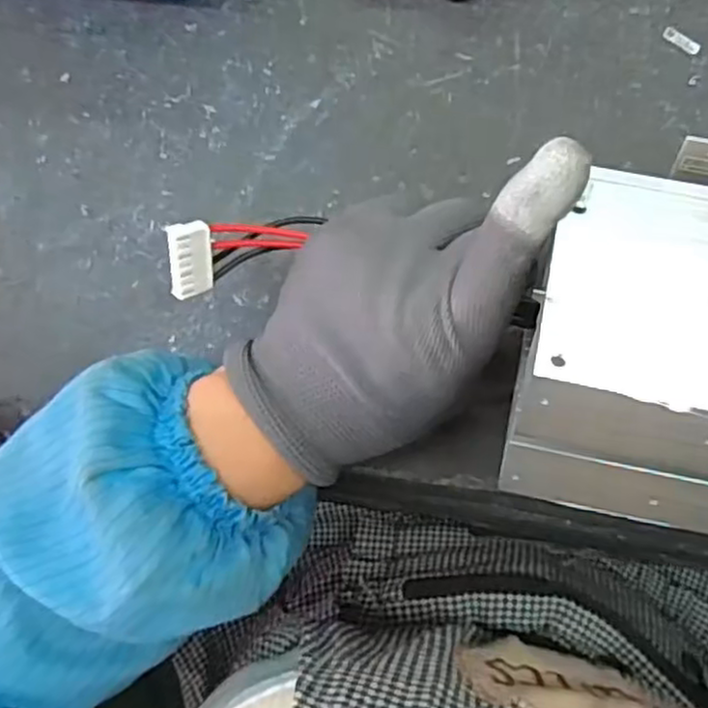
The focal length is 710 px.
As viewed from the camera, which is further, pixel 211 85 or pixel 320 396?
pixel 211 85

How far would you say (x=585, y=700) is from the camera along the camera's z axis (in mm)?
269

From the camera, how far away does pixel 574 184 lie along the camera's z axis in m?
0.212

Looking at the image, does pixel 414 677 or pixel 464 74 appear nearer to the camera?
pixel 414 677

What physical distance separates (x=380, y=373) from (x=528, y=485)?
72mm

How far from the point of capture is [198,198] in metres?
0.352

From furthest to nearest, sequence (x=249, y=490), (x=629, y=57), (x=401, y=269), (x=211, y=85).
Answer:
(x=211, y=85) > (x=629, y=57) > (x=249, y=490) > (x=401, y=269)

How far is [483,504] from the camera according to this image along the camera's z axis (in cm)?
32.8

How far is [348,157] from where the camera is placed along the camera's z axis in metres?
0.342

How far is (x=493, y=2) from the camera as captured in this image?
0.332 meters

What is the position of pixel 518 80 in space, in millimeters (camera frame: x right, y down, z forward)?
(80, -132, 329)

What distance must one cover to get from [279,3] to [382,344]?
0.668ft

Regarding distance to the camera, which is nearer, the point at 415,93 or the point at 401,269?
the point at 401,269

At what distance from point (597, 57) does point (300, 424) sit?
8.76 inches

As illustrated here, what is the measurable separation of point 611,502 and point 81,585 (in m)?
0.188

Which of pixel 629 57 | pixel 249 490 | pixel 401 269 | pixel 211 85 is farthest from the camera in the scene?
pixel 211 85

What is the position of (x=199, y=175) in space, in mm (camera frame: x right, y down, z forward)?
(-72, -88, 353)

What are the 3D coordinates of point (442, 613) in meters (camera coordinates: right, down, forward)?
(0.050, 0.137, 0.385)

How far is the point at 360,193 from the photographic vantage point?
340 mm

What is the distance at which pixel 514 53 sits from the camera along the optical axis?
0.330 m

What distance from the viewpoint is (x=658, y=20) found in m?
0.318

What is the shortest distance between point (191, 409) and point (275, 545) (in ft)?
0.212

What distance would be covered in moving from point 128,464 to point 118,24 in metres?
0.233
